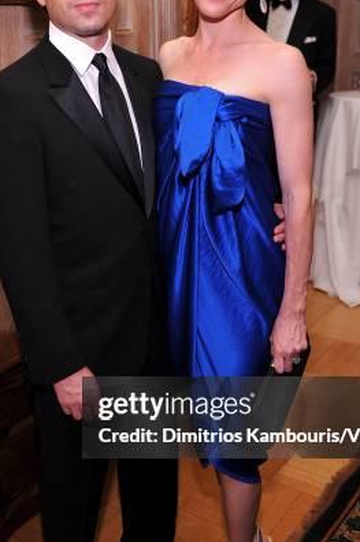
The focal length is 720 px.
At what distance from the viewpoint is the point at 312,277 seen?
496cm

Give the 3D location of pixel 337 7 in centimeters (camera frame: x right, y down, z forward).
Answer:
(127, -213, 589)

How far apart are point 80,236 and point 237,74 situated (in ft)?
1.83

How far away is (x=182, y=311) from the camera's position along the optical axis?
75.3 inches

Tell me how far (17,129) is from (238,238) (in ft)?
2.06

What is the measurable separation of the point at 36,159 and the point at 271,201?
25.9 inches

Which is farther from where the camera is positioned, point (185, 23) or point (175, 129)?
point (185, 23)

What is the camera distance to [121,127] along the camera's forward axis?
5.64 ft

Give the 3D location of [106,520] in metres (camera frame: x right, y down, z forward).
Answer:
(-0.28, 0.95, 2.71)

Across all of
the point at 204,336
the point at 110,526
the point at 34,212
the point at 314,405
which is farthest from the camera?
the point at 314,405

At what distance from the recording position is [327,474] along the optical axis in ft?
9.80

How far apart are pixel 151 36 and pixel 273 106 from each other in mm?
2063

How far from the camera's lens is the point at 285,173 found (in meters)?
1.79

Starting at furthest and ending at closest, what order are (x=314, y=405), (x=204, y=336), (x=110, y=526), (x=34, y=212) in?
(x=314, y=405), (x=110, y=526), (x=204, y=336), (x=34, y=212)

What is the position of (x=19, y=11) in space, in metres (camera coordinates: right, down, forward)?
(-0.65, -1.05, 2.90)

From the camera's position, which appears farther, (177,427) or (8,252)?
(177,427)

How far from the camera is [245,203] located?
182cm

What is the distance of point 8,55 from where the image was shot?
2886 millimetres

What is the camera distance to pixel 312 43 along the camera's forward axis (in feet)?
16.2

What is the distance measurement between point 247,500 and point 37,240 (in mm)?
971

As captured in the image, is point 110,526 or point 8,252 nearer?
point 8,252

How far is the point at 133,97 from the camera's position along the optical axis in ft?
5.94

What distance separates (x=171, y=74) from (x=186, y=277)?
561mm
